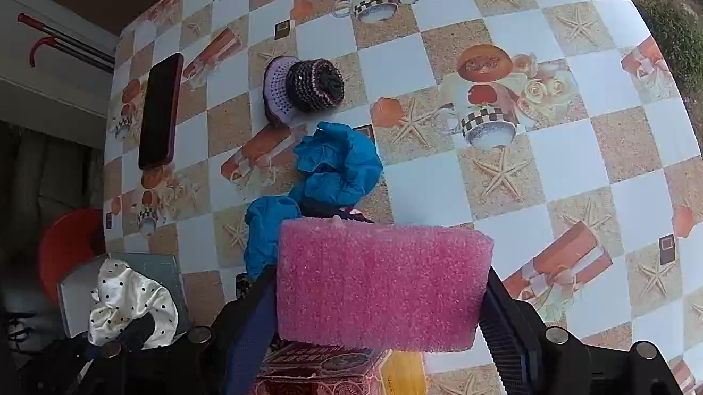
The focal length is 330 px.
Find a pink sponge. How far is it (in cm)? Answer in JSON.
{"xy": [355, 285], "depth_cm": 9.8}
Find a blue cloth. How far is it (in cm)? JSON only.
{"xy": [341, 162], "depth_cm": 25.4}
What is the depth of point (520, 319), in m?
0.078
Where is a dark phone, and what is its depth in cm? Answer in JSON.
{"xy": [163, 81], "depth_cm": 38.1}
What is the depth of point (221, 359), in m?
0.064
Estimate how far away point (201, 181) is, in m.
0.346
